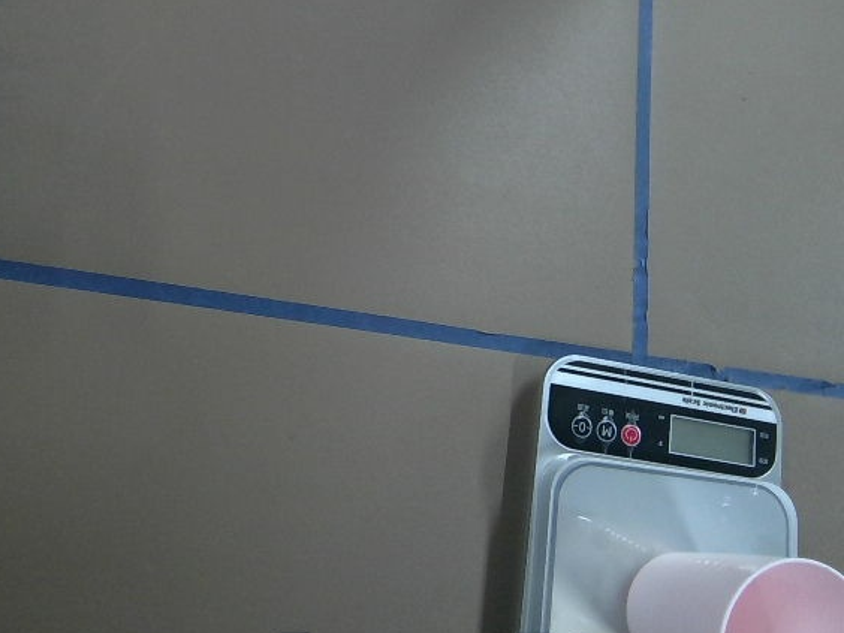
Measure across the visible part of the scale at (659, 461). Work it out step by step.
True span ≈ 14.8 cm
Opposite edges: (531, 500), (797, 525)
Span in the image = √((797 - 531)² + (525 - 500)²) = 267 px
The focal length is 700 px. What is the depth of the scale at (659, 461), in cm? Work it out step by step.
Distance from the camera = focal length · true span / span in the image = 700 · 14.8 / 267 = 38.8 cm
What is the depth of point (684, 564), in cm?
32.4
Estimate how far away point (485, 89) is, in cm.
42.7
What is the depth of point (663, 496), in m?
0.36
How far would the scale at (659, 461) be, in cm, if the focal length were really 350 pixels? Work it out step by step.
Distance from the camera = focal length · true span / span in the image = 350 · 14.8 / 267 = 19.4 cm
